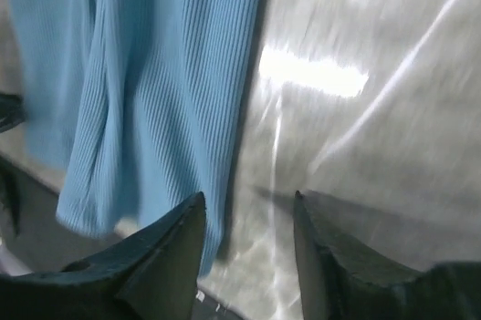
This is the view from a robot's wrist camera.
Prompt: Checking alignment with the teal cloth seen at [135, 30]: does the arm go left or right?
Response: Confirmed: left.

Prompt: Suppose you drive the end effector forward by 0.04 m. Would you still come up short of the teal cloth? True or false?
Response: True

